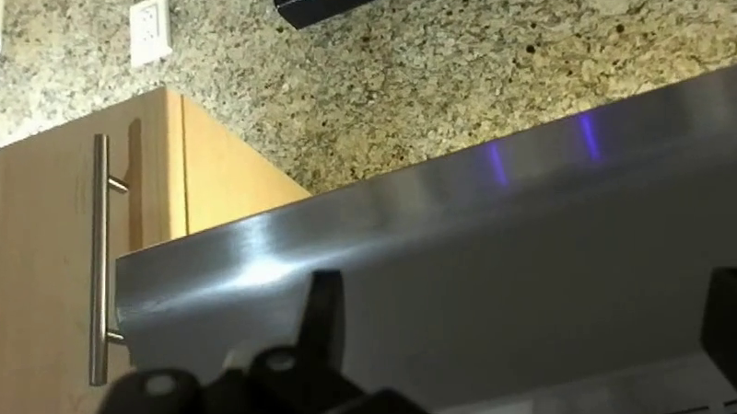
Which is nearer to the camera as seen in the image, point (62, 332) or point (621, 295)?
point (621, 295)

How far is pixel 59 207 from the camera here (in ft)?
1.932

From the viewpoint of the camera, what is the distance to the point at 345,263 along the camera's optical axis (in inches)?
12.42

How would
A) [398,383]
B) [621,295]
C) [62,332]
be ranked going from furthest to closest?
1. [62,332]
2. [398,383]
3. [621,295]

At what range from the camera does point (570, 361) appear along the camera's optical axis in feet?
1.212

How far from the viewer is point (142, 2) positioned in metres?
1.094

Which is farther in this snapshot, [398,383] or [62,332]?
[62,332]

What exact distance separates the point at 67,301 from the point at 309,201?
1.042 feet

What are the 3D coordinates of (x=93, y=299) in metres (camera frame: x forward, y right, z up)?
(0.498, -0.198, -0.067)

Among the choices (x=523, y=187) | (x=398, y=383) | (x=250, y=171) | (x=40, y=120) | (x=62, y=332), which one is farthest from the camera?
(x=40, y=120)

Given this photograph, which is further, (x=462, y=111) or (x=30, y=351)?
(x=462, y=111)

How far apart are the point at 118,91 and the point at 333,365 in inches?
39.54

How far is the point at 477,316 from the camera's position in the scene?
0.343 metres

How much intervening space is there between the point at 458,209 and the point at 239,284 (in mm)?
111

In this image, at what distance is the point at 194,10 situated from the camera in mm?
1044

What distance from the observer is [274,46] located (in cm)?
95.9

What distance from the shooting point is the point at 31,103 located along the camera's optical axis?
110.1 cm

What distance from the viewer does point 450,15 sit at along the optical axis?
869 millimetres

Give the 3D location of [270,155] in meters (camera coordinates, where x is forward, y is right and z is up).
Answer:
(0.892, -0.127, 0.068)

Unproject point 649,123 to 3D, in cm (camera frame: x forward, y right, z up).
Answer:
(29.0, 12.2, 3.6)

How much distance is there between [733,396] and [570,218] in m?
0.152

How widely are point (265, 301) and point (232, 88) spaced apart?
677 mm

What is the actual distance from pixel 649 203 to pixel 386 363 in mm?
162
